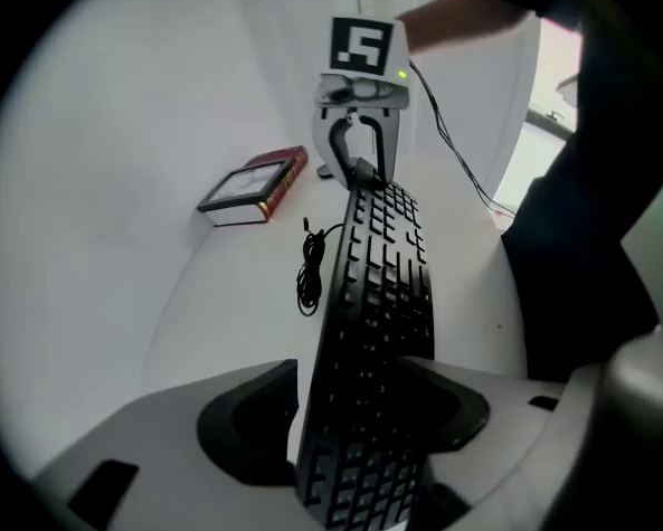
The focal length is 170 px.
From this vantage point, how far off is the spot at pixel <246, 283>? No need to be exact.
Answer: It's 25 centimetres away.
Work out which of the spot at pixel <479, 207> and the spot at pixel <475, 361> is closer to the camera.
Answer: I'd say the spot at pixel <475, 361>.
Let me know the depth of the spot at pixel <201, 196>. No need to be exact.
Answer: It's 33 centimetres away.
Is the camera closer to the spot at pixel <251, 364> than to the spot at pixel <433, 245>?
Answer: yep
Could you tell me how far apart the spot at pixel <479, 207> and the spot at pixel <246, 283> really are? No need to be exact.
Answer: About 43 centimetres apart.
